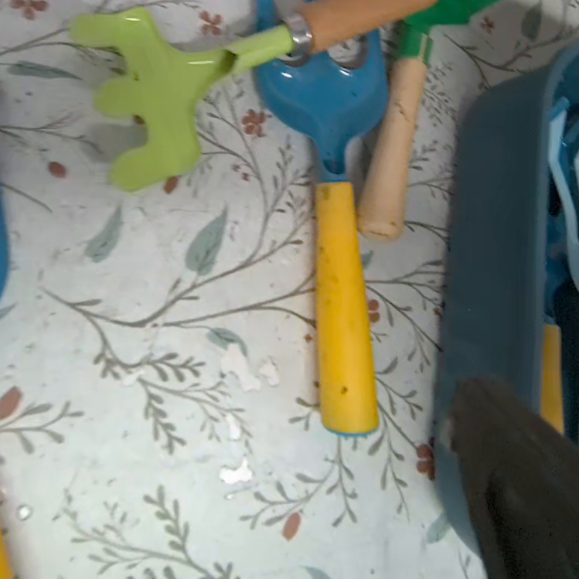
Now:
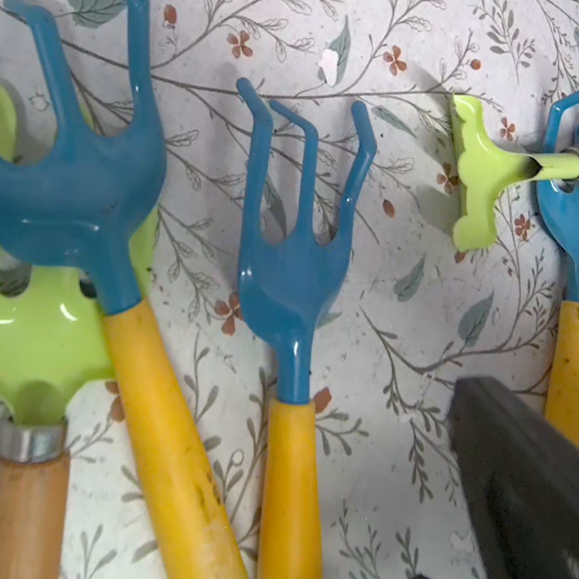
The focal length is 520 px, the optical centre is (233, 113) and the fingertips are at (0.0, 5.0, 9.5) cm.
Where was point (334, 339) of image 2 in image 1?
[11, 333]
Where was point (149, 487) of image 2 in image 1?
out of view
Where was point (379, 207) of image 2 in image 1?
[42, 173]
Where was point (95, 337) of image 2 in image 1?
out of view
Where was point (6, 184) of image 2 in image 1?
out of view
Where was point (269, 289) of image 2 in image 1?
out of view
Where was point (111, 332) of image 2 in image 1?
out of view
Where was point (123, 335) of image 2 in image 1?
out of view
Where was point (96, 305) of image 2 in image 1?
out of view
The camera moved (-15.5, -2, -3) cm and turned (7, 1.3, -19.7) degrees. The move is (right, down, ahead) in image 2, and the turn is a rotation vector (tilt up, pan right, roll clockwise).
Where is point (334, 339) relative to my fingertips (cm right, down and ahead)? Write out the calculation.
Same point in image 1: (11, 333)
Lens distortion: small
Without the rotation = (11, 333) rotated by (-7, -1.3, 19.7) degrees = (-92, 316)
Disparity in x = -92 - 334 = -426 px
Pixels from centre = -92 - 233 = -325 px
Depth = (focal length * move right - pixels from centre * move ahead) / disparity = (520 * (-15.5) - (-325) * (-3)) / (-426) = (-8060 - 975) / (-426) = -9035 / (-426) = 21.2 cm
Right of the camera: about 4.2 cm
Down from the camera: about 8.6 cm
From the fingertips = (right, down, depth) - fingertips = (4.2, 8.6, 21.2) - (0.0, 5.0, 9.5) = (4.2, 3.6, 11.7) cm
If I closed now, would that point be between the fingertips? no
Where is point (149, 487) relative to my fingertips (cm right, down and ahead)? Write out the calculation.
Same point in image 1: out of view, so can't triangulate
Estimated depth: about 16.1 cm
Right of the camera: about -2.6 cm
Down from the camera: about 10.9 cm
From the fingertips = (right, down, depth) - fingertips = (-2.6, 10.9, 16.1) - (0.0, 5.0, 9.5) = (-2.6, 5.9, 6.6) cm
If I closed now, would that point be between the fingertips? no
